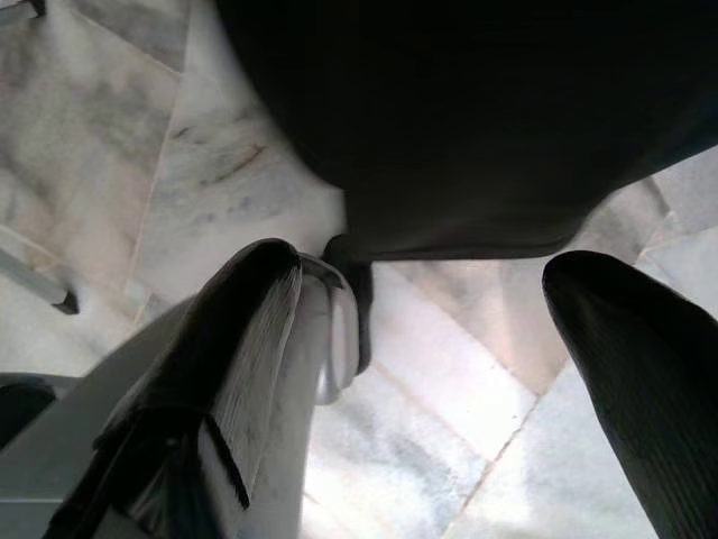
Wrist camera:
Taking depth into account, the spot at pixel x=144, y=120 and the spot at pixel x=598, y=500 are 83.2 cm apart.
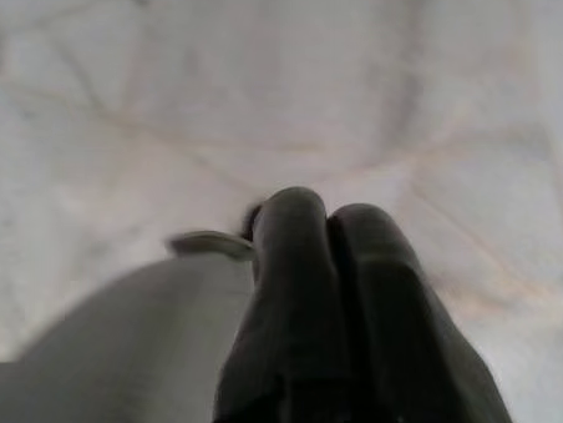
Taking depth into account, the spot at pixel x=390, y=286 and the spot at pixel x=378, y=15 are 59.0 cm apart.
